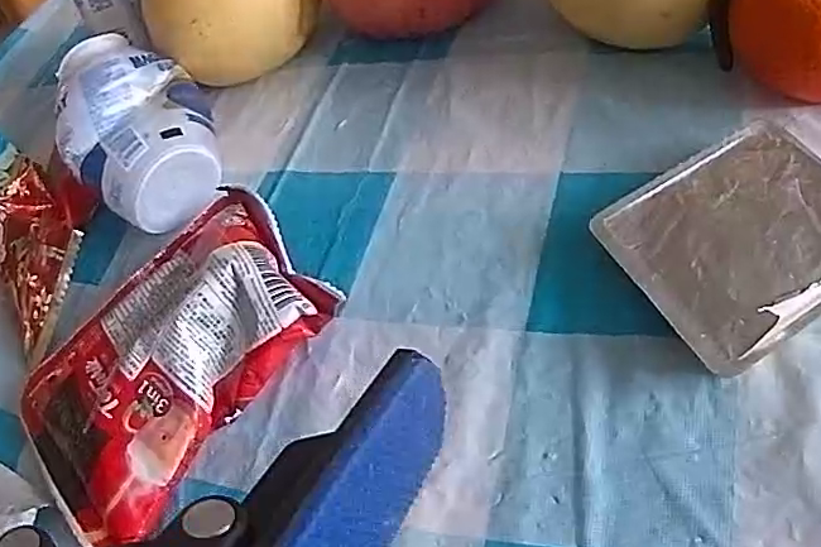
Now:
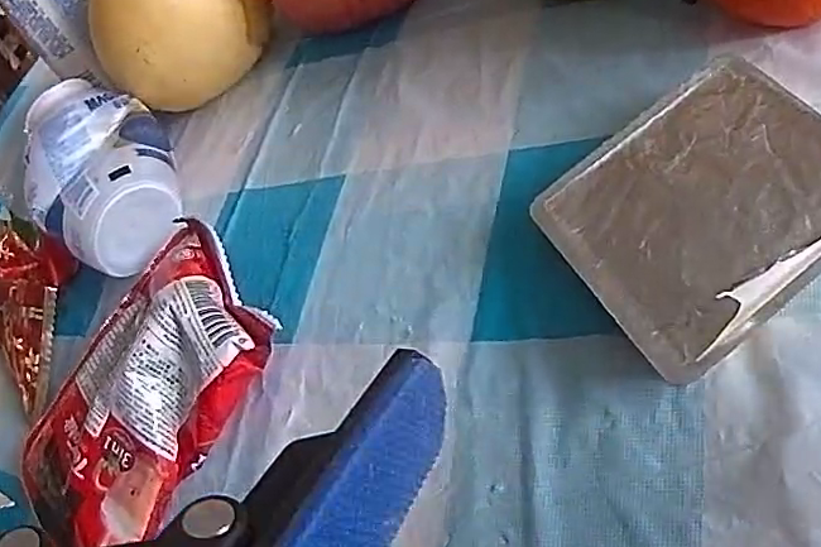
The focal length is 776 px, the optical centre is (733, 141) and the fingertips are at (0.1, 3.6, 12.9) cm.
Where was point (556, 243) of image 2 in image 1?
[614, 255]
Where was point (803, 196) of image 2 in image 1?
out of view
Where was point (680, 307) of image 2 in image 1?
[725, 316]
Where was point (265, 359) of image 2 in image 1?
[322, 326]
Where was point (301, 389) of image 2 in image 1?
[350, 359]
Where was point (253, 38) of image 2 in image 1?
[301, 30]
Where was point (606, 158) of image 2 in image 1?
[659, 190]
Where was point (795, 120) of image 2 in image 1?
out of view
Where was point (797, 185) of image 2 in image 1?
out of view
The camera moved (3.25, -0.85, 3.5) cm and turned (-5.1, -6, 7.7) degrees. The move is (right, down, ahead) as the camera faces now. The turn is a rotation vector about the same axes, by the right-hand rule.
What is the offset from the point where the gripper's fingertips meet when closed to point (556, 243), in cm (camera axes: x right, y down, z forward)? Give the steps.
In image 1: (614, 255)
Lens distortion: small
With the camera's turn undone = (614, 255) rotated by (5.1, 6, -7.7) degrees = (708, 194)
Disparity in x = 708 - 556 = 152 px
Pixels from centre = 708 - 733 = -25 px
Depth = (focal length * move right - pixels from centre * move ahead) / disparity = (776 * 3.25 - (-25) * 3.5) / 152 = (2522 - (-87.5)) / 152 = 2609.5 / 152 = 17.2 cm
Right of the camera = (x - centre x) * depth / focal length = (556 - 733) * 17.2 / 776 = -3.9 cm
Down from the camera = (y - centre y) * depth / focal length = (243 - 141) * 17.2 / 776 = 2.3 cm
Offset = (right, down, depth) - fingertips = (-3.9, 2.3, 17.2) - (0.1, 3.6, 12.9) = (-4.0, -1.3, 4.3) cm
Between the fingers? no
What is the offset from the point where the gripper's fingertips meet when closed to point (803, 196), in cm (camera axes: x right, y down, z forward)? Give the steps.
In image 1: out of view, so can't triangulate
Depth by eye ~ 15.7 cm
Right of the camera = (x - centre x) * depth / focal length = (803 - 733) * 15.7 / 776 = 1.4 cm
Down from the camera = (y - centre y) * depth / focal length = (196 - 141) * 15.7 / 776 = 1.1 cm
Offset = (right, down, depth) - fingertips = (1.4, 1.1, 15.7) - (0.1, 3.6, 12.9) = (1.3, -2.5, 2.8) cm
Between the fingers? no
